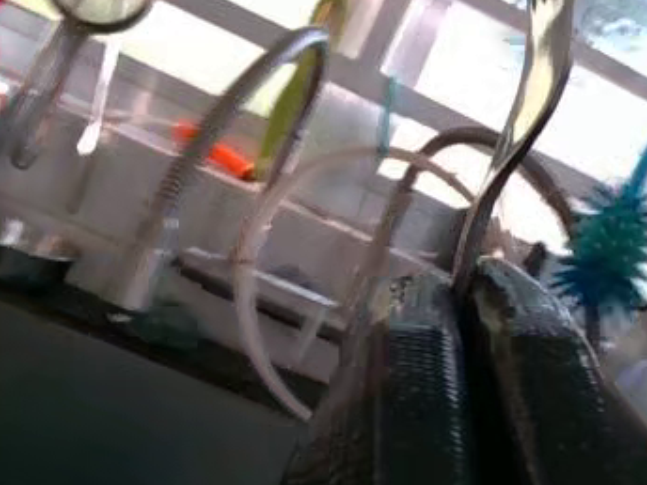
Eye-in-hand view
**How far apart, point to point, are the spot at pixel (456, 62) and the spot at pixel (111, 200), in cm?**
31

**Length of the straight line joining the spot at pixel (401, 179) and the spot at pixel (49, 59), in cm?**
28

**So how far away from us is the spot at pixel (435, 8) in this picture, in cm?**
63

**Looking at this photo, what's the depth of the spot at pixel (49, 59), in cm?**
58

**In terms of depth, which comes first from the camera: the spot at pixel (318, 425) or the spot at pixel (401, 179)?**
spot at pixel (318, 425)

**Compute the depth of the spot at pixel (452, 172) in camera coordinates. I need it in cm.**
57

